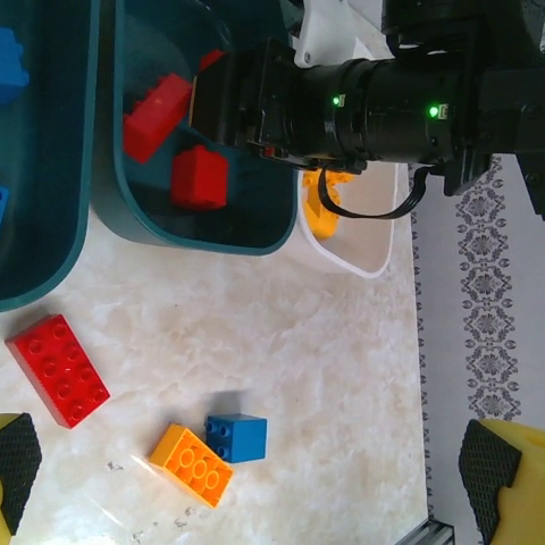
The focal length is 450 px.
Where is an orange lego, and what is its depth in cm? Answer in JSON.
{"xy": [181, 457], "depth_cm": 32.0}
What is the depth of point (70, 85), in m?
0.26
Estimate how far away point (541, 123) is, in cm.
17.6
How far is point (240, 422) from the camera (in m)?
0.35
